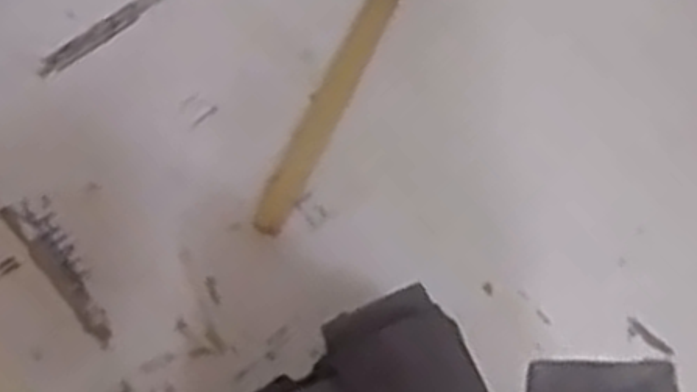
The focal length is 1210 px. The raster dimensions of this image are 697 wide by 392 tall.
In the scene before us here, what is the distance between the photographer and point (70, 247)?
1.892 ft

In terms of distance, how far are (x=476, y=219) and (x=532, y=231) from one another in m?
0.028

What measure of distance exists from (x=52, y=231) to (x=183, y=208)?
0.208 ft

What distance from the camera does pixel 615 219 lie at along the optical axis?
59.9cm

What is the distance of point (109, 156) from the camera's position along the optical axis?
59.6cm

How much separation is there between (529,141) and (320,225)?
114mm

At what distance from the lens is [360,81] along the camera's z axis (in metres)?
0.610

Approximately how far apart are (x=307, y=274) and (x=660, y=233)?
0.174 meters

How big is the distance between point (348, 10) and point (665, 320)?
221 mm

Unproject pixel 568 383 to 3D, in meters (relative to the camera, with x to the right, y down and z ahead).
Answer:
(0.066, 0.056, 0.369)

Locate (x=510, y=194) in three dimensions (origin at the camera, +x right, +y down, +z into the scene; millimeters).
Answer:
(80, -1, 600)

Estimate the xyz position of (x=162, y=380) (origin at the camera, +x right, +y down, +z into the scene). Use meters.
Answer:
(-0.084, 0.083, 0.553)

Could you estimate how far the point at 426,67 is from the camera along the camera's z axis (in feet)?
2.023

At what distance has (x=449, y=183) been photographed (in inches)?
23.62

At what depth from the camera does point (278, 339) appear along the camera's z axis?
56.8 centimetres

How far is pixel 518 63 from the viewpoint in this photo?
0.624 m

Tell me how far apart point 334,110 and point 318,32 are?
45 mm

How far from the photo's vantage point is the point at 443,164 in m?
0.603
